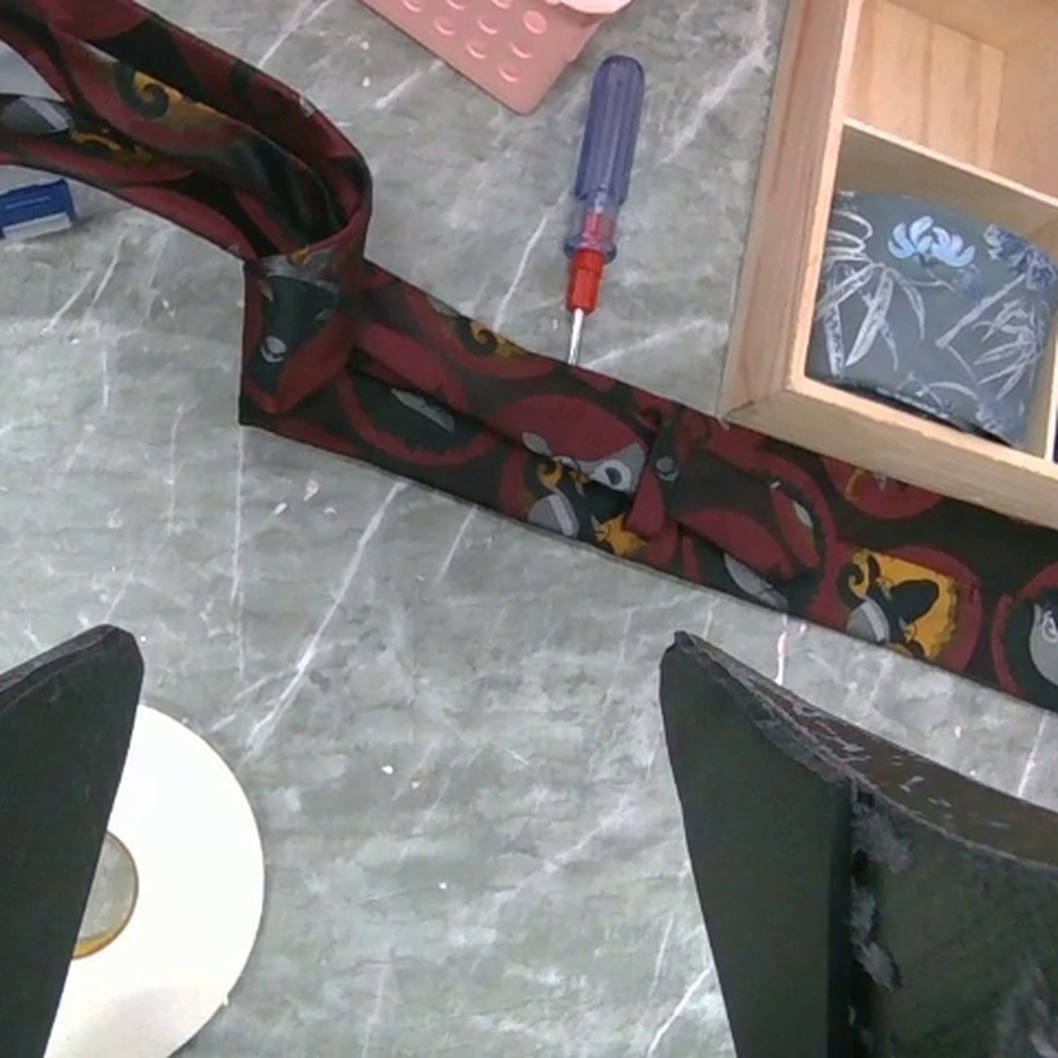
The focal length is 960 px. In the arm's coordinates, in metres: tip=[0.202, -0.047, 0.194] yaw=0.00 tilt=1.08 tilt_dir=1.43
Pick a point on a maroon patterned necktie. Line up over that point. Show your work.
Maroon patterned necktie: at (380, 380)
Going straight down, the gripper lands at: (277, 677)
Gap right in the picture ≈ 0.031 m
Gap up in the picture ≈ 0.106 m
Picture right, in the arm's axes = (cos(yaw), sin(yaw)) = (cos(0.00), sin(0.00)) = (1.000, 0.000)
Picture up, in the arm's axes = (-sin(yaw), cos(yaw)) = (0.000, 1.000)
Move = gap right · picture right + gap up · picture up = 0.031 · (1.000, 0.000) + 0.106 · (0.000, 1.000) = (0.031, 0.106) m
Target = tip + move = (0.202, -0.047) + (0.031, 0.106) = (0.233, 0.059) m
Length of the move = √(0.031² + 0.106²) = 0.110 m
Already lined up (within 0.02 m)? 0.110 ≥ 0.02, so no
